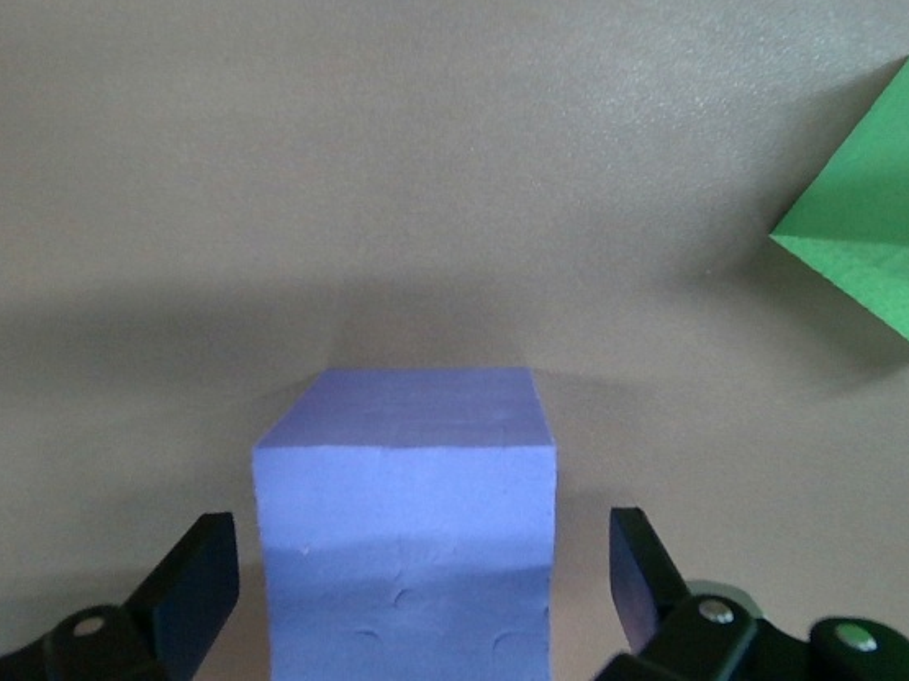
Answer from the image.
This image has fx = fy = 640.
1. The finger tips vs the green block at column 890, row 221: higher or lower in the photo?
Lower.
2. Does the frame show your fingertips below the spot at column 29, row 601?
No.
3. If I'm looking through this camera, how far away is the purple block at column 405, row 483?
12.1 centimetres.
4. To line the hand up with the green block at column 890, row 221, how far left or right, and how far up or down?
Right: 9.8 centimetres, up: 7.7 centimetres.
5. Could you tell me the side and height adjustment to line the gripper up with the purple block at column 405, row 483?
Left: 0.1 centimetres, up: 2.8 centimetres.
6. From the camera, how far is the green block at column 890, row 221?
13.0 centimetres.
